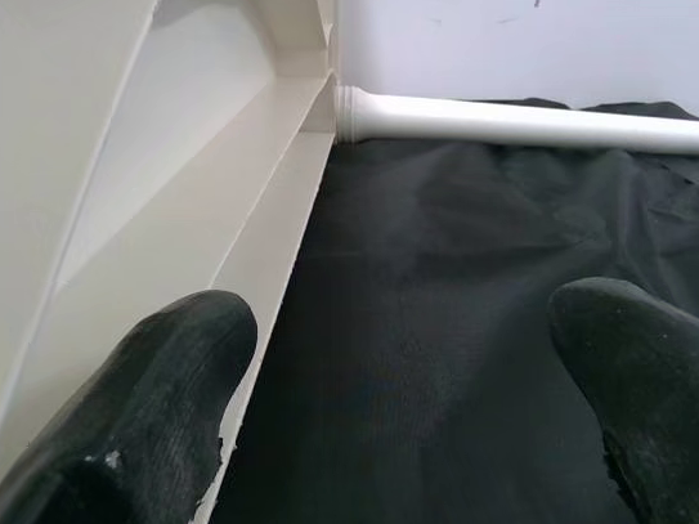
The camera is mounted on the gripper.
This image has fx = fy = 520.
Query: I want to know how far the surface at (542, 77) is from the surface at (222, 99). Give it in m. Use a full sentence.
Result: A straight line from the surface at (542, 77) to the surface at (222, 99) would be 0.433 m long.
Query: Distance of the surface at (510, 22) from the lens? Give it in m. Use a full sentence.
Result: Looking through the camera, the surface at (510, 22) is about 0.526 m away.
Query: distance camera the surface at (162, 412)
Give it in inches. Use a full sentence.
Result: The depth of the surface at (162, 412) is 2.6 in.
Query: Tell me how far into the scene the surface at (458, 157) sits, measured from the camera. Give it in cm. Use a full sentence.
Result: Measured from the camera, the surface at (458, 157) is 40.6 cm away.
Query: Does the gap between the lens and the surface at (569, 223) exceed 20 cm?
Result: yes
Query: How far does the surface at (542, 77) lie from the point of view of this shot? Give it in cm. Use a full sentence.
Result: The distance from the camera to the surface at (542, 77) is 55.6 cm.
